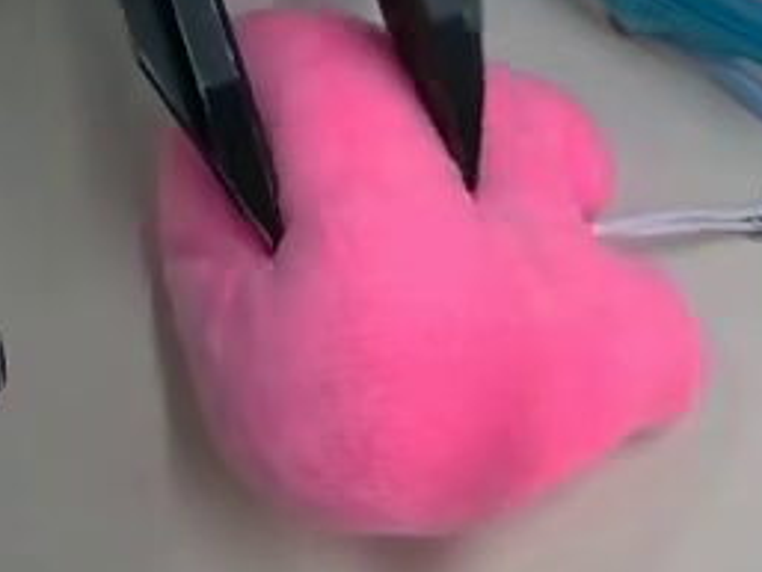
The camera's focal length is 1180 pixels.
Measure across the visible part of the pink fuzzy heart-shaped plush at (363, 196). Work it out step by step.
True span: about 9.1 cm
Edge pixels: (272, 13), (518, 506)
Apparent span = sqrt((518 - 272)^2 + (506 - 13)^2) = 551 px
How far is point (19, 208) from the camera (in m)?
0.235
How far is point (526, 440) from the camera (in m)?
0.174
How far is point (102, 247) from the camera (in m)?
0.230
